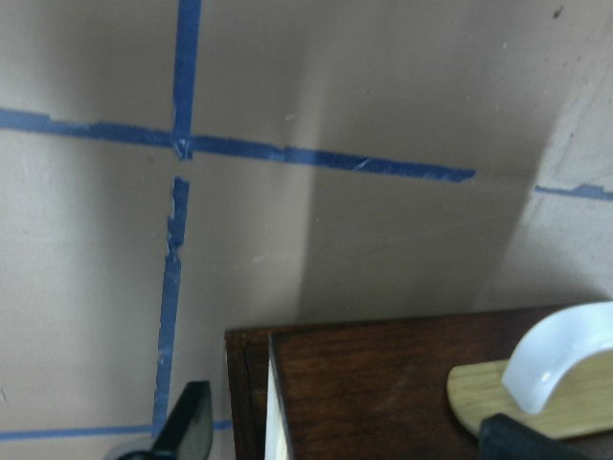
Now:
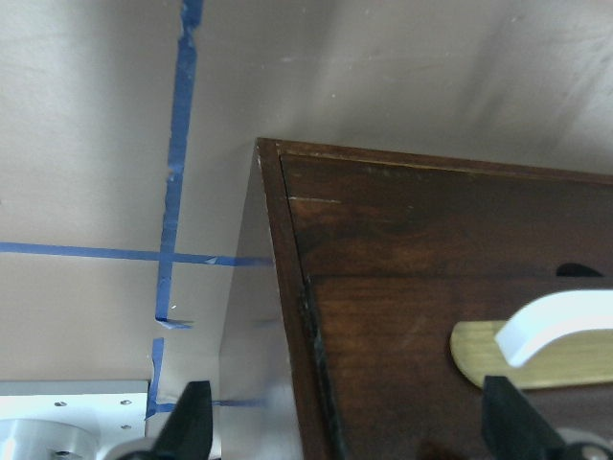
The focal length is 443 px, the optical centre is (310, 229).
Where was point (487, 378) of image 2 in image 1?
on the gripper
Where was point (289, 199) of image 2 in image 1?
moved
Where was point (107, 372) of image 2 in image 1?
out of view
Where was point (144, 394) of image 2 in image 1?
out of view
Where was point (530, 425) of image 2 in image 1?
on the gripper
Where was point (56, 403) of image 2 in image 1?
out of view
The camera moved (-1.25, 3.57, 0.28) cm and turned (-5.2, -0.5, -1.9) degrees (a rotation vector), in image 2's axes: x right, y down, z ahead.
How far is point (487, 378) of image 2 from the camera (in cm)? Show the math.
In image 1: it moves with the camera, so can't triangulate
Depth ≈ 14.3 cm
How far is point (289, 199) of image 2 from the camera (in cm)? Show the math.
In image 1: it moved, so can't triangulate
Depth ≈ 24.3 cm
